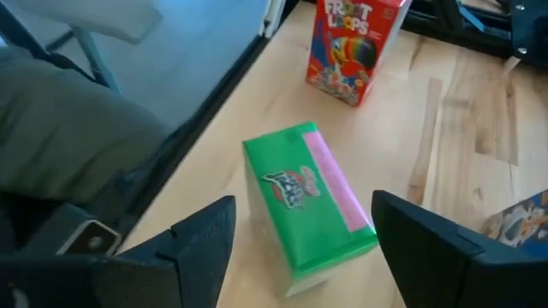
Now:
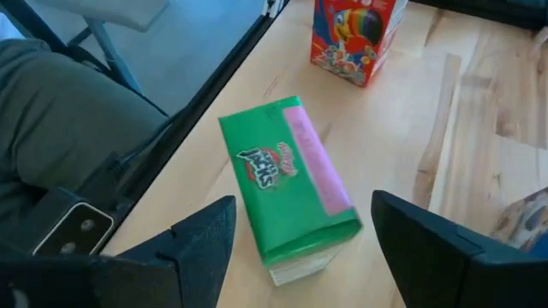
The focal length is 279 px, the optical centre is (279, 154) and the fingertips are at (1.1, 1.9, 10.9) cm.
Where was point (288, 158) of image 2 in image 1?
[311, 180]
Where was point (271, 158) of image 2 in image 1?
[296, 180]
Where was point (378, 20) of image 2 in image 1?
[373, 48]
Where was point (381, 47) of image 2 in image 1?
[374, 72]
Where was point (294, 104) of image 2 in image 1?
[311, 130]
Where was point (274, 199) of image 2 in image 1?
[301, 217]
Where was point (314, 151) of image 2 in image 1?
[334, 174]
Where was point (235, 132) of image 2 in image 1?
[259, 155]
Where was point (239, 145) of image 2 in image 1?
[264, 167]
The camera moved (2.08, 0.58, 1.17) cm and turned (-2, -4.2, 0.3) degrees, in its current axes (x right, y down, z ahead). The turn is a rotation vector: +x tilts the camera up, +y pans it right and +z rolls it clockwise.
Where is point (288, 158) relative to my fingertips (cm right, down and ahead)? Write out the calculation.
In image 1: (311, 180)
Lens distortion: small
With the camera's turn undone = (311, 180) rotated by (2, 4.2, -0.3) degrees = (332, 170)
Parallax in x = 332 - 288 = 44 px
Pixels from centre = 332 - 279 = 53 px
Depth = (focal length * move right - pixels from centre * move ahead) / parallax = (279 * 2.08 - 53 * 1.17) / 44 = (580.32 - 62.01) / 44 = 518.31 / 44 = 11.8 cm
Right of the camera = (x - centre x) * depth / focal length = (288 - 279) * 11.8 / 279 = 0.4 cm
Down from the camera = (y - centre y) * depth / focal length = (158 - 154) * 11.8 / 279 = 0.2 cm
From the fingertips = (right, down, depth) - fingertips = (0.4, 0.2, 11.8) - (1.1, 1.9, 10.9) = (-0.7, -1.7, 0.9) cm
Between the fingers? maybe
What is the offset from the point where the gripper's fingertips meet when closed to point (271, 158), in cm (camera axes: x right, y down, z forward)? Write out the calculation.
In image 1: (296, 180)
Lens distortion: small
With the camera's turn undone = (296, 180) rotated by (2, 4.2, -0.3) degrees = (317, 170)
Parallax in x = 317 - 271 = 46 px
Pixels from centre = 317 - 279 = 38 px
Depth = (focal length * move right - pixels from centre * move ahead) / parallax = (279 * 2.08 - 38 * 1.17) / 46 = (580.32 - 44.46) / 46 = 535.86 / 46 = 11.6 cm
Right of the camera = (x - centre x) * depth / focal length = (271 - 279) * 11.6 / 279 = -0.3 cm
Down from the camera = (y - centre y) * depth / focal length = (158 - 154) * 11.6 / 279 = 0.2 cm
From the fingertips = (right, down, depth) - fingertips = (-0.3, 0.2, 11.6) - (1.1, 1.9, 10.9) = (-1.4, -1.7, 0.7) cm
Between the fingers? maybe
